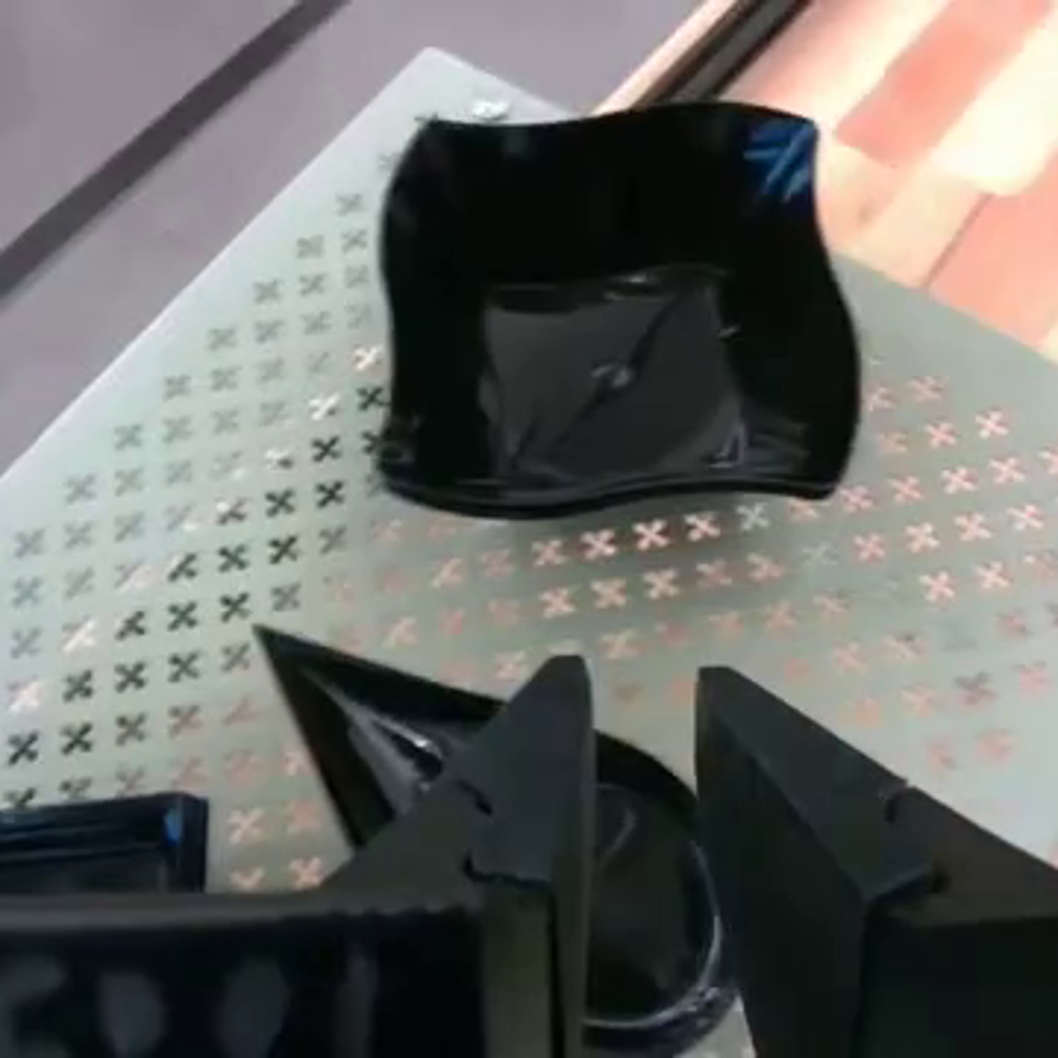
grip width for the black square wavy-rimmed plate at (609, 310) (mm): 87
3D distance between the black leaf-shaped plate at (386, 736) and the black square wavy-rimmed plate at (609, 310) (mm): 109
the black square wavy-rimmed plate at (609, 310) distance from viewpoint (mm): 219
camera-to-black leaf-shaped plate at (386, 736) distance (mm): 172
